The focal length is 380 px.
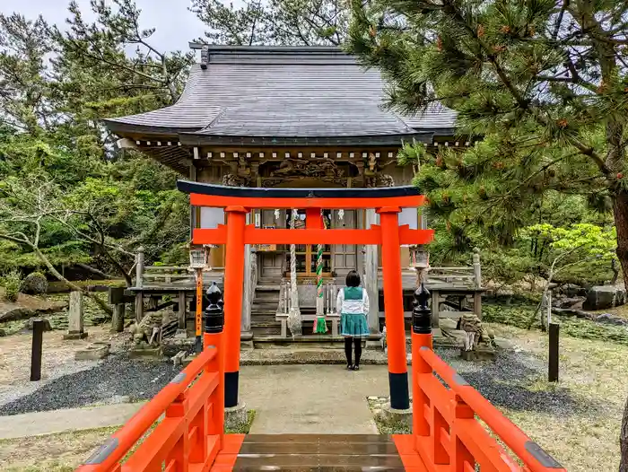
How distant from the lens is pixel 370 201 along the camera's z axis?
15.0 ft

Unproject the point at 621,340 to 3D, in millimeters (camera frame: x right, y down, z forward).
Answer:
(7486, 2546, 9344)

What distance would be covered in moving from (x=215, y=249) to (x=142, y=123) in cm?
309

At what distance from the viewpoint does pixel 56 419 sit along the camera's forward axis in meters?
4.66

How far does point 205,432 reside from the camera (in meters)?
2.78

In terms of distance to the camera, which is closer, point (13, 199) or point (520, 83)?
point (520, 83)

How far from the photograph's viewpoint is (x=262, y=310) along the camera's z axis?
8375 millimetres

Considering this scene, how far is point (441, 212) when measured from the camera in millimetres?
3004

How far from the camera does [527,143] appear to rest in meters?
2.62

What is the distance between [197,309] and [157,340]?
6.00 ft

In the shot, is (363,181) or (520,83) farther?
(363,181)

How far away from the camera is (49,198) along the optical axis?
11.7m

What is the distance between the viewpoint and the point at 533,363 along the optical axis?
7.07 metres

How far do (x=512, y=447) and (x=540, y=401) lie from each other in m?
4.38

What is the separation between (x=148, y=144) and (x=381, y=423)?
7.13m

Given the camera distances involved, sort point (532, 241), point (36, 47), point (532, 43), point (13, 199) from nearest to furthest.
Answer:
point (532, 43), point (13, 199), point (532, 241), point (36, 47)

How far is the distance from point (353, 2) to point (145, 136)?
6.42 metres

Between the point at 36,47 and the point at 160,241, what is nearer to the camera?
the point at 160,241

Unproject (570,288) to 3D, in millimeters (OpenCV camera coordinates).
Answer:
(10571, 2166, 15828)

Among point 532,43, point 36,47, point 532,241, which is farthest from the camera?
point 36,47

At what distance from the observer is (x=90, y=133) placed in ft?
70.1

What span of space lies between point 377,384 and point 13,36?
35.8 m

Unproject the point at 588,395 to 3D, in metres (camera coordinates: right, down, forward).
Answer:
(3.83, 2.22, 5.35)
